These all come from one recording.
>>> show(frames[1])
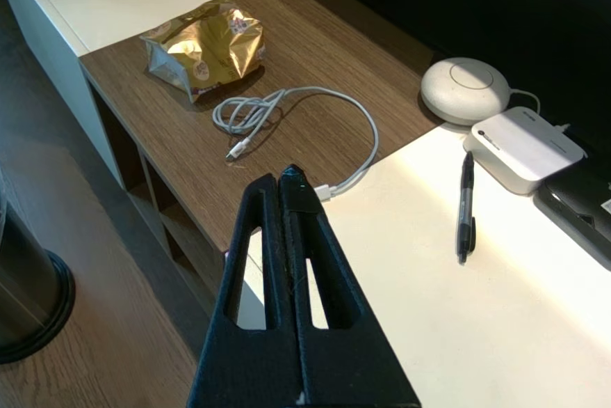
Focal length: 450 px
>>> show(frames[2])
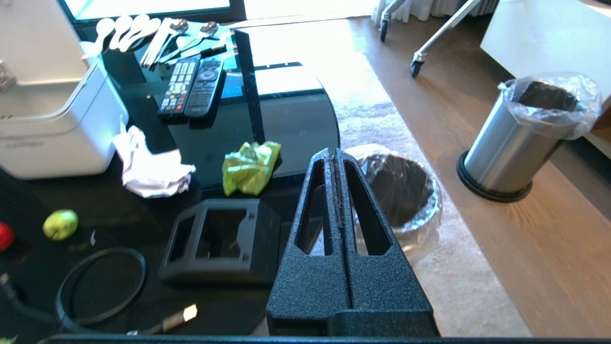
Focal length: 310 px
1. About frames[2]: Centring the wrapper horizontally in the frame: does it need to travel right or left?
left
